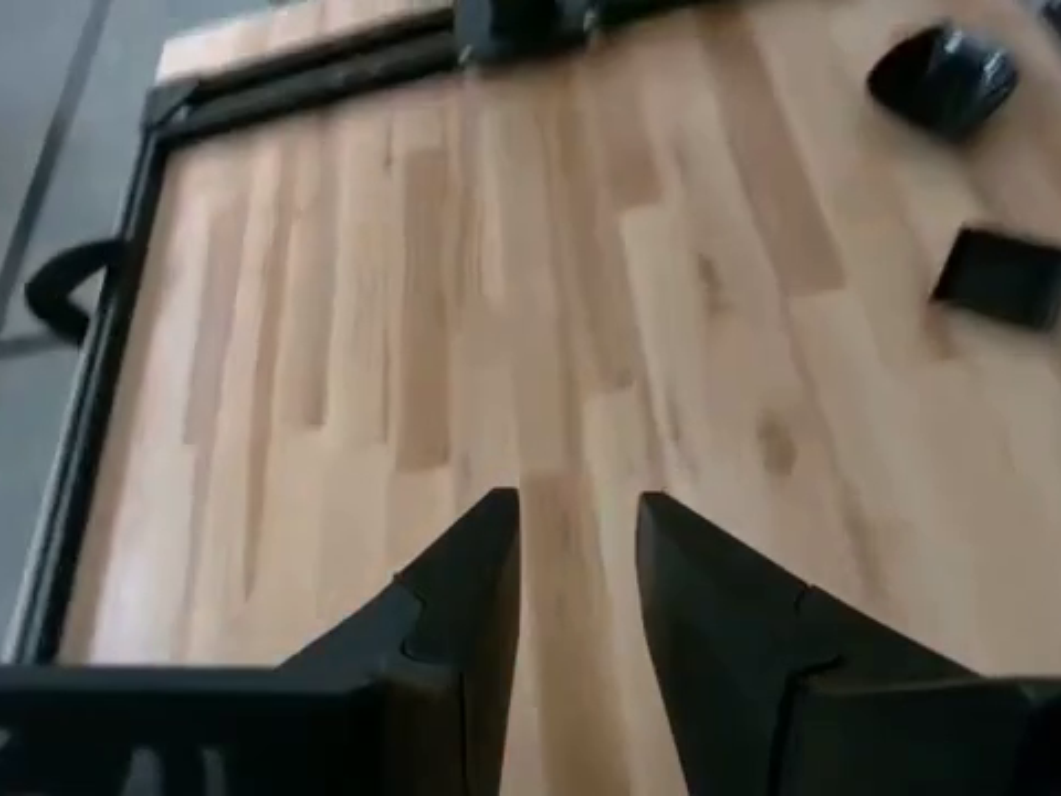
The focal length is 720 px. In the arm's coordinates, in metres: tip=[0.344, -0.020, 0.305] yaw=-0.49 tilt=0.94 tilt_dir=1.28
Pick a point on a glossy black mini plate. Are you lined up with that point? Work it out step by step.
Glossy black mini plate: pixel (1009, 273)
Spot straight below the gripper: (702, 757)
Offset right in the picture: about 0.206 m
Offset up in the picture: about 0.241 m
Picture right, in the arm's axes = (cos(yaw), sin(yaw)) = (cos(-0.49), sin(-0.49)) = (0.882, -0.471)
Picture up, in the arm's axes = (-sin(yaw), cos(yaw)) = (0.471, 0.882)
Move = offset right * picture right + offset up * picture up = 0.206 * (0.882, -0.471) + 0.241 * (0.471, 0.882) = (0.295, 0.116) m
Target = tip + move = (0.344, -0.020) + (0.295, 0.116) = (0.639, 0.096) m
Distance to move = sqrt(0.295^2 + 0.116^2) = 0.317 m
Lined up (within 0.02 m)? 0.317 >= 0.02, so no
